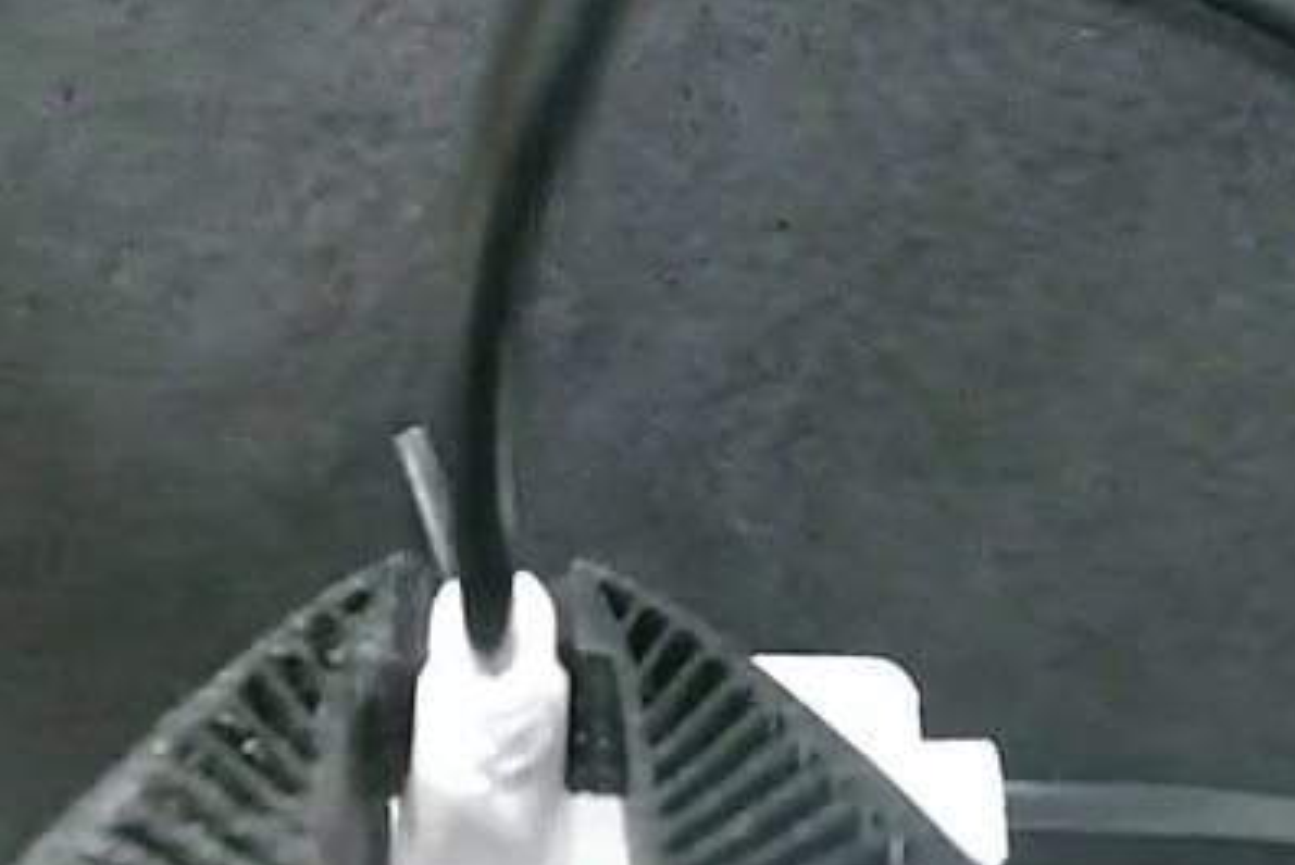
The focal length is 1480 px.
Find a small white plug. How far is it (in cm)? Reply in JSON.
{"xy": [481, 801], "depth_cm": 11.9}
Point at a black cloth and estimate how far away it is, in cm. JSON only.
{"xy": [1019, 334], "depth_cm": 16.9}
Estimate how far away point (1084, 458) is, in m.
0.165
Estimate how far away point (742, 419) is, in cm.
16.7
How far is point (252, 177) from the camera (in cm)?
17.8
